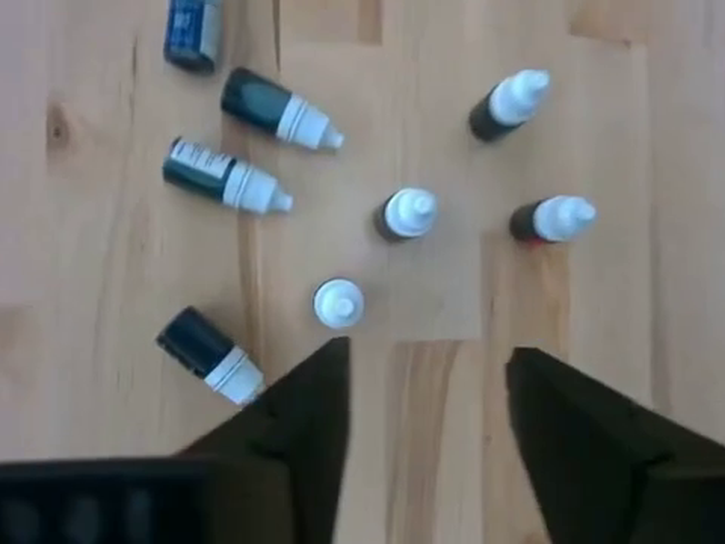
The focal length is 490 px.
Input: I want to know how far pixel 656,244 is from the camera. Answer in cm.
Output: 22.8 cm or so.
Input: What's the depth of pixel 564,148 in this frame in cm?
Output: Maybe 22.2 cm.
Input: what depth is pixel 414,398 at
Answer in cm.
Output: 21.2 cm or so.
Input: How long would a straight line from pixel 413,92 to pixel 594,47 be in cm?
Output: I'd say 9.3 cm.
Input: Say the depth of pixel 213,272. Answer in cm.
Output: It's roughly 20.1 cm from the lens.
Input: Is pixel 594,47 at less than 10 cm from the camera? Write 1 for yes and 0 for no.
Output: 0
